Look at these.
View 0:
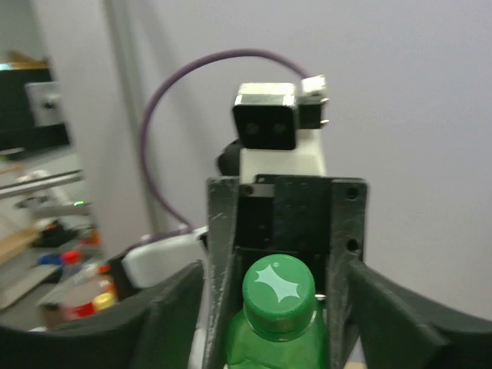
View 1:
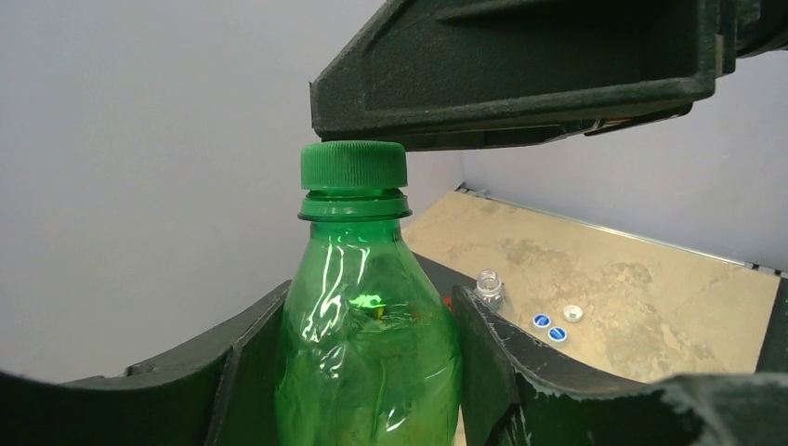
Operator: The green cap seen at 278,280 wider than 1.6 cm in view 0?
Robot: yes
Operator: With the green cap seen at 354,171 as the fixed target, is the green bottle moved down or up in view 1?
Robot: up
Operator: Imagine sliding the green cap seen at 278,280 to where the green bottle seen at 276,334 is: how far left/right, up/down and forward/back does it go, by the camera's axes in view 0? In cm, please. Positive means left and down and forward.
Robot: (0.1, 2.2, -0.3)
